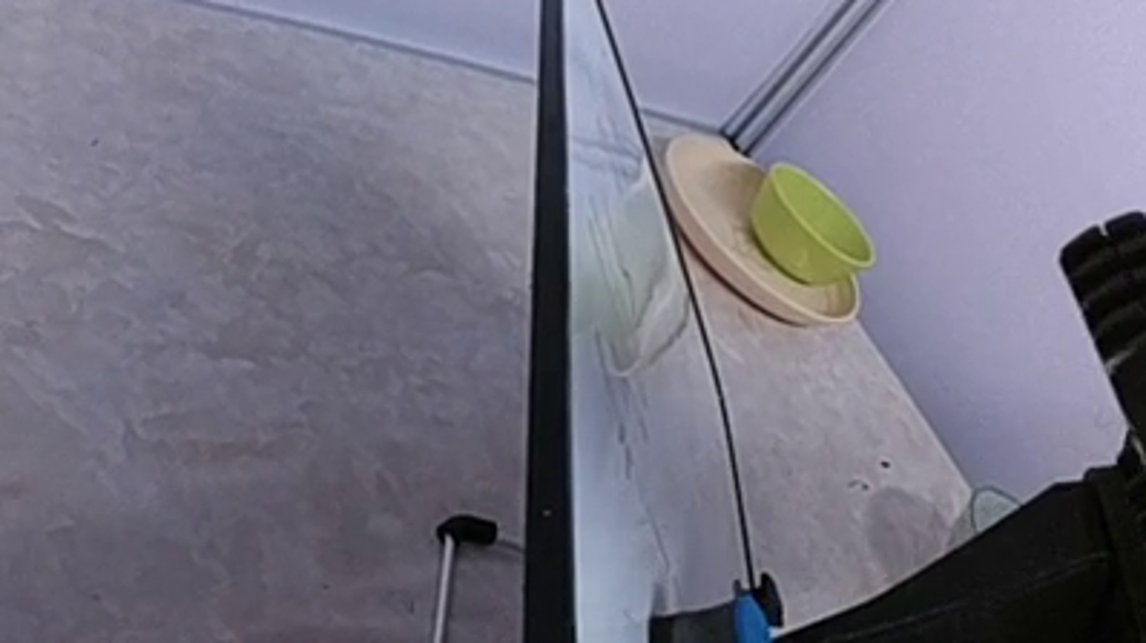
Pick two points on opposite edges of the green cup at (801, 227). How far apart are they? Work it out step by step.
Physical span ≈ 10.0 cm
Edges: (762, 187), (851, 277)
Span in pixels = √((851 - 762)² + (277 - 187)²) = 127 px
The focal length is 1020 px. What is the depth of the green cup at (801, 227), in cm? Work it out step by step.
Distance = focal length · physical span / span in pixels = 1020 · 10.0 / 127 = 80.3 cm
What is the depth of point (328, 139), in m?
0.57
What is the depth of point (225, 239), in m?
0.47
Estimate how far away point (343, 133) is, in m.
0.58
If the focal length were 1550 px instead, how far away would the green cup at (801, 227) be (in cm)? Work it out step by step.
Distance = focal length · physical span / span in pixels = 1550 · 10.0 / 127 = 122.0 cm
